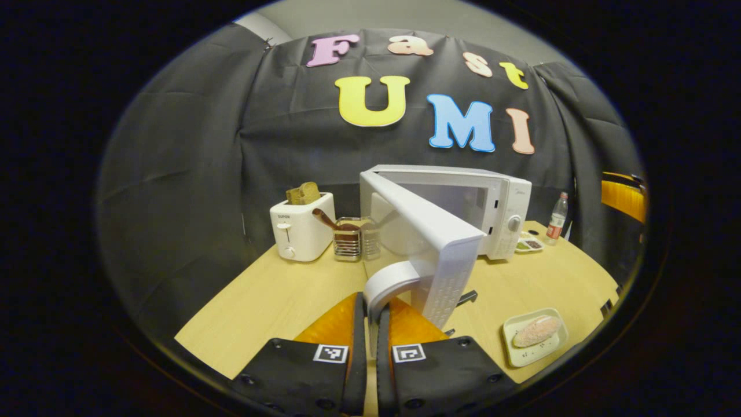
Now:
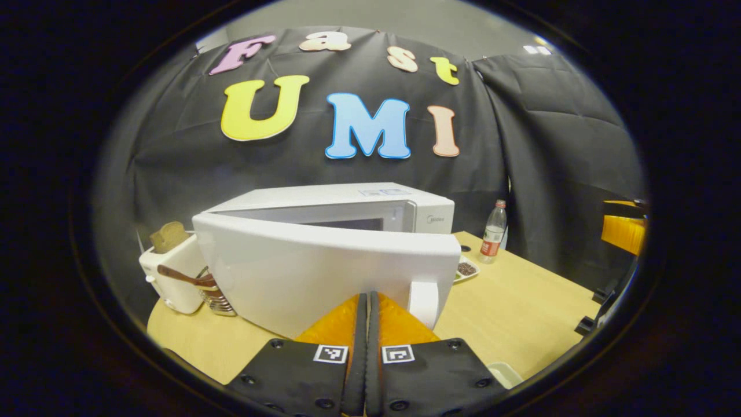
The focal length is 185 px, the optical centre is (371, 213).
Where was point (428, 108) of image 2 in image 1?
[507, 110]
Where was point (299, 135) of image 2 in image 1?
[406, 125]
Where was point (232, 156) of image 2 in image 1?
[349, 138]
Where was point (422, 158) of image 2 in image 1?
[504, 153]
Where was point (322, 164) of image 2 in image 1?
[427, 151]
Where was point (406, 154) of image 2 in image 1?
[492, 149]
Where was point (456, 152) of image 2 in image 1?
[532, 150]
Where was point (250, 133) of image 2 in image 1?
[368, 121]
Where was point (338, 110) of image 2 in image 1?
[437, 108]
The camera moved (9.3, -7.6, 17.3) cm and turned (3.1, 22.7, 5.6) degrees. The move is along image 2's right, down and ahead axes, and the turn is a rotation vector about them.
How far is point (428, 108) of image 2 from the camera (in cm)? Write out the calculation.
In image 1: (507, 110)
Lens distortion: too large to triangulate
Depth ≈ 76.8 cm
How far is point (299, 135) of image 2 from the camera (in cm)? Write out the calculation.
In image 1: (406, 125)
Lens distortion: too large to triangulate
Depth ≈ 60.9 cm
